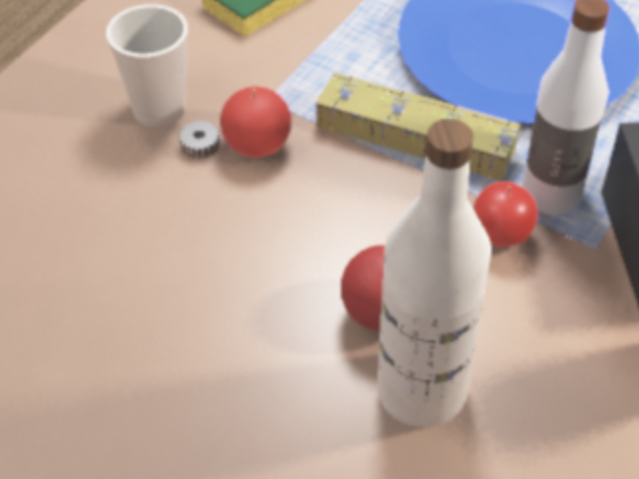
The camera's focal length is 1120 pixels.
how far away is the box at x=410, y=121 from point x=398, y=145
Write numbers in words. -> one inch
How far from point x=430, y=367 is point x=127, y=438? Write numbers in words. -> ten inches
Give the depth of the box at x=410, y=121 relative to the camera. Write numbers in words. -> forty-three inches
What's the extra depth of point x=547, y=30 beyond point x=446, y=327? Write numbers in words. -> sixteen inches
Can you measure point x=84, y=240 to point x=446, y=327? Write numbers in words. -> sixteen inches
Find the real distance, not the image one, between point x=117, y=95 and point x=547, y=30. Write numbers in words. -> nineteen inches
